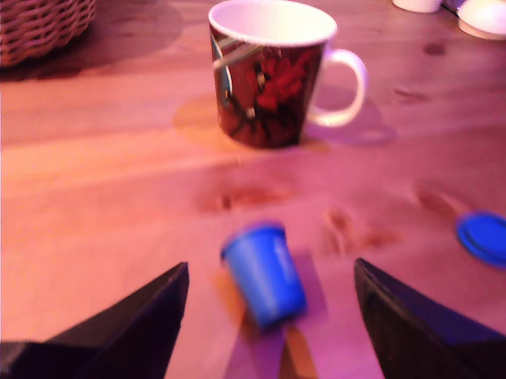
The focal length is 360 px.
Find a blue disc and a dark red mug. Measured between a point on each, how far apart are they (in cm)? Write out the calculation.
Blue disc: pixel (480, 230), depth ≈ 20.5 cm
Dark red mug: pixel (269, 43), depth ≈ 20.0 cm
Gap in the image plane ≈ 15.9 cm
Depth gap = 20.5 − 20.0 = 0.5 cm
Total distance = √(gap in the image plane² + depth gap²) = √(15.9² + 0.5²) = 15.9 cm
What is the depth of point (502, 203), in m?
0.233
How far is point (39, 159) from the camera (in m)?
0.232
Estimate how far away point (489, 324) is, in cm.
17.0
